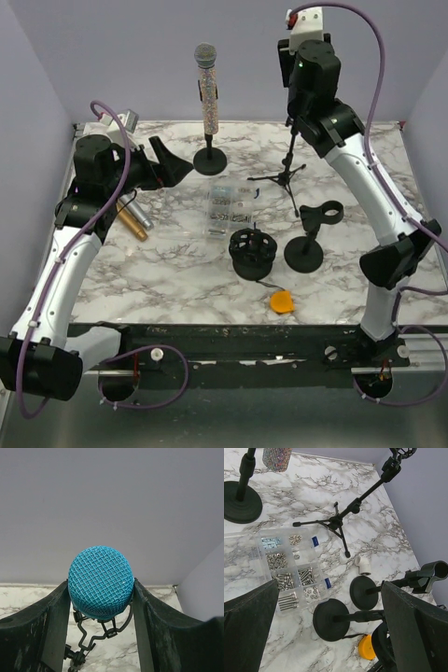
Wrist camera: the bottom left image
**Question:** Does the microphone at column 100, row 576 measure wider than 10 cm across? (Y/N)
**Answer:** N

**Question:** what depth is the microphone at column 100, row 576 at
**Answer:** 13.0 cm or so.

